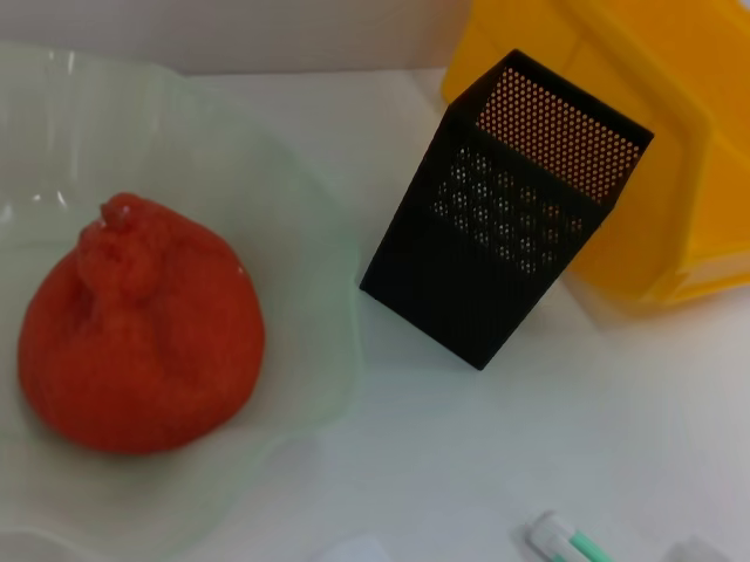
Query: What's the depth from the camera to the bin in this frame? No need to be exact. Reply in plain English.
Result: Along the camera's viewing axis, the bin is 0.32m out.
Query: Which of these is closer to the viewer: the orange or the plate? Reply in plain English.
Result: Comparing the orange with the plate, the nearer to the camera is the orange.
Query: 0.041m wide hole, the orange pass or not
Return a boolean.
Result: false
